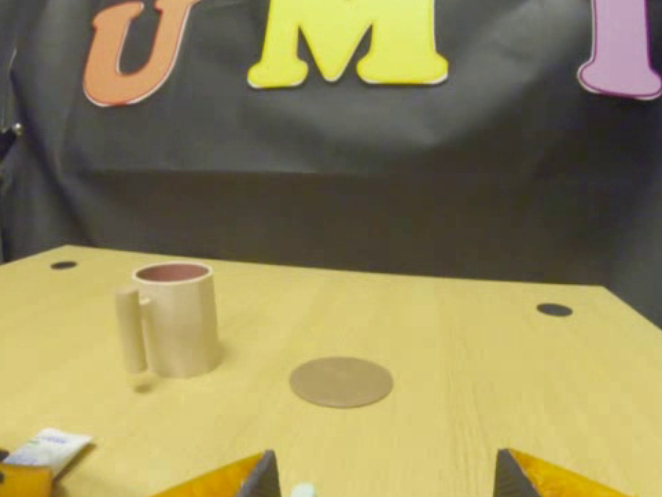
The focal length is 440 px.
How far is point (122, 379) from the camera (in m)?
0.309
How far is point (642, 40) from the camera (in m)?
0.545
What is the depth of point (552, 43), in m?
0.583
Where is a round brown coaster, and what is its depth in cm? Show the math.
Position in the image: (339, 380)
Edges: (290, 382), (393, 382)
Apparent span = 393 − 290 = 103 px
True span ≈ 8.5 cm
Distance from the camera = focal length × true span ÷ apparent span = 440 × 8.5 ÷ 103 = 36.3 cm
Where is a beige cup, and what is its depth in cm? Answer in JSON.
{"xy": [173, 317], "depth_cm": 31.4}
